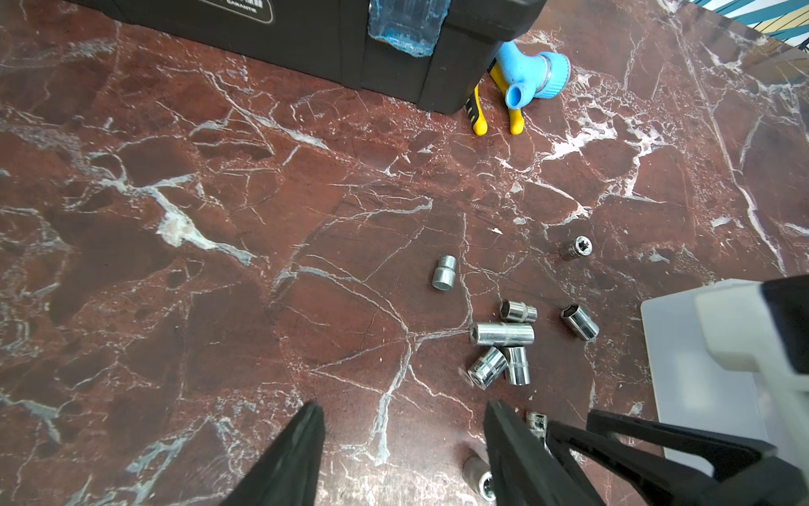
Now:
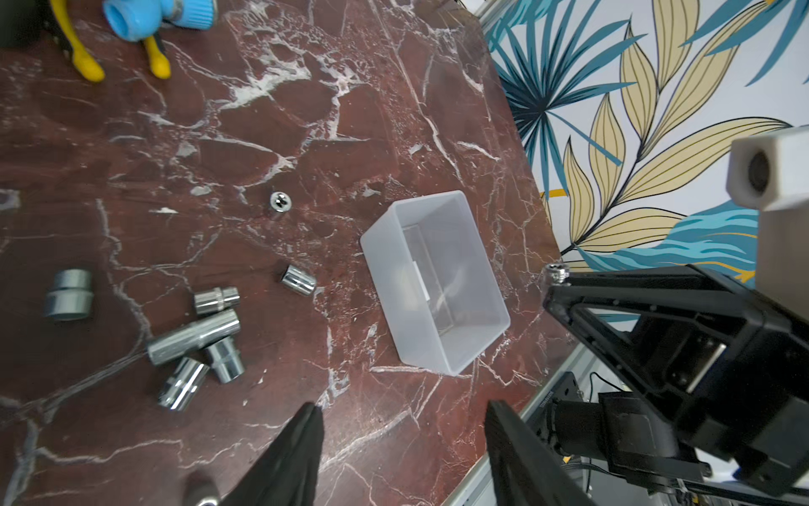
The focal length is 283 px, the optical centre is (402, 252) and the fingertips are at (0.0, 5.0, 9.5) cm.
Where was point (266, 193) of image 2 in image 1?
[563, 235]
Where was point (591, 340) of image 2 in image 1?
out of view
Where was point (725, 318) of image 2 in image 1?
out of view
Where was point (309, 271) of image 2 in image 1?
[585, 317]
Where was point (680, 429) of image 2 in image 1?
out of view
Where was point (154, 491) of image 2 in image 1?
[450, 438]
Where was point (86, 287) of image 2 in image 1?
[454, 270]
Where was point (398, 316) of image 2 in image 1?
[673, 408]
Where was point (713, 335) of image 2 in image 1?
out of view
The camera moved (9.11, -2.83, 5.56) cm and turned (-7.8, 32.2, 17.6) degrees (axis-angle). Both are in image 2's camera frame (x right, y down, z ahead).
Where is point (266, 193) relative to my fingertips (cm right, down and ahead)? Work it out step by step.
Match in image 1: (563, 235)
Lens distortion: small
Without the rotation = (563, 235) rotated by (7.8, -32.2, -17.6) degrees = (376, 180)
Parallax in x = 376 - 266 = 110 px
Pixels from centre = 376 - 402 = -26 px
Depth = (focal length · move right - pixels from centre · move ahead) / parallax = (283 · 9.11 - (-26) · 5.56) / 110 = (2578.13 - (-144.56)) / 110 = 2722.69 / 110 = 24.8 cm
Right of the camera ≈ -11.9 cm
Down from the camera ≈ -4.8 cm
From the fingertips = (right, down, depth) - fingertips = (-11.9, -4.8, 24.8) - (0.0, 5.0, 9.5) = (-11.9, -9.8, 15.3) cm
Would the fingertips close on that exact spot? no
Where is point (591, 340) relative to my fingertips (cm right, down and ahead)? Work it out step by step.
Match in image 1: out of view, so can't triangulate
Depth ≈ 16.6 cm
Right of the camera ≈ 11.1 cm
Down from the camera ≈ 4.9 cm
From the fingertips = (right, down, depth) - fingertips = (11.1, 4.9, 16.6) - (0.0, 5.0, 9.5) = (11.1, -0.1, 7.1) cm
Would the fingertips close on that exact spot? no
